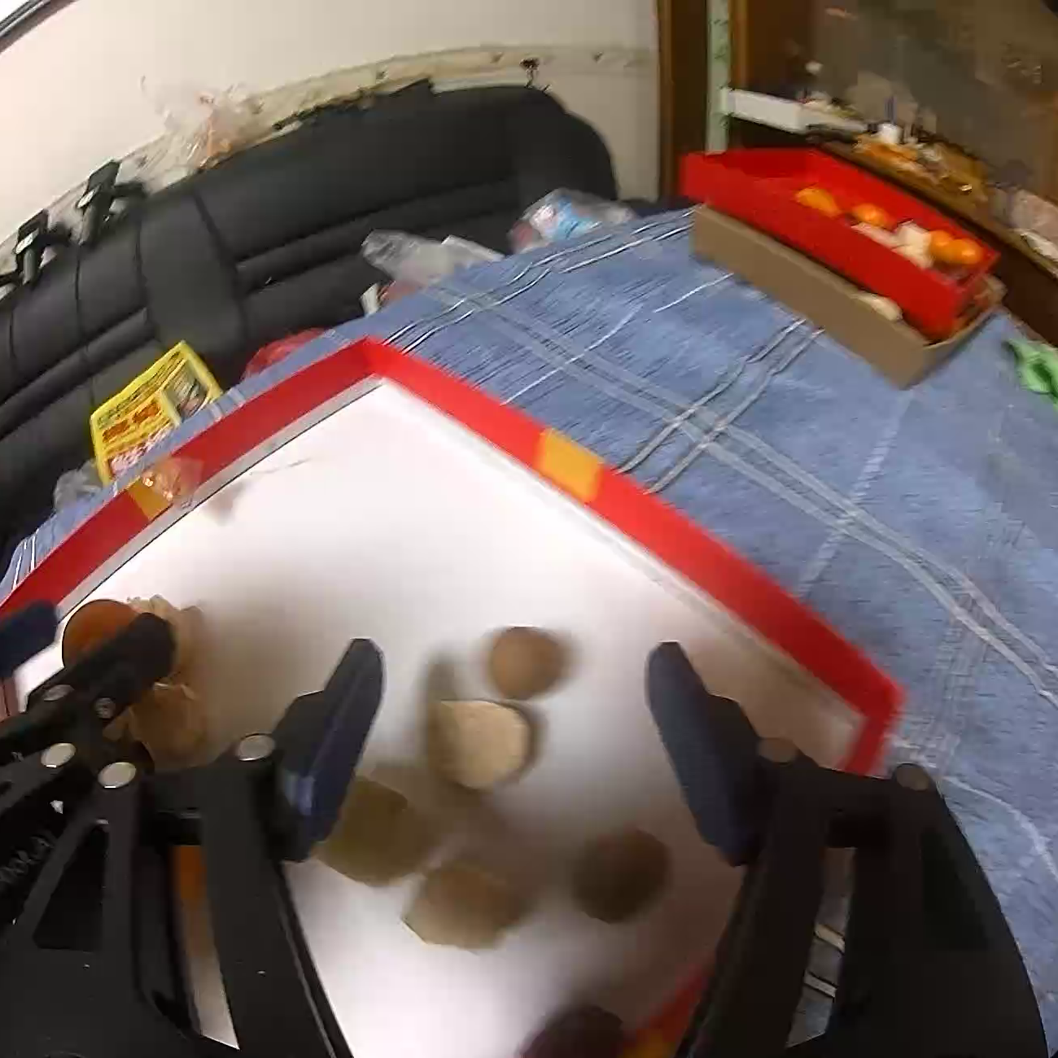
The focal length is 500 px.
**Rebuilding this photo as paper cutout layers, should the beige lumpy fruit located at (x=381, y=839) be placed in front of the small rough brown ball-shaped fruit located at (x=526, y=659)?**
Yes

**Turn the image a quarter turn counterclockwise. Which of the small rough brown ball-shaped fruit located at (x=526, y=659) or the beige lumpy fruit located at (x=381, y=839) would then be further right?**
The beige lumpy fruit

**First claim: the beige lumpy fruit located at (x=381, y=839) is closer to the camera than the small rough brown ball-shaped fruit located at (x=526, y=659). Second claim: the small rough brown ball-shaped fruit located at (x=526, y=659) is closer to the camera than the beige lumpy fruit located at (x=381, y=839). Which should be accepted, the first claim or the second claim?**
The first claim

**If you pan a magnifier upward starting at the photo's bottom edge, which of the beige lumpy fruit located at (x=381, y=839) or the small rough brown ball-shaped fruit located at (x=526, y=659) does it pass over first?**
The beige lumpy fruit

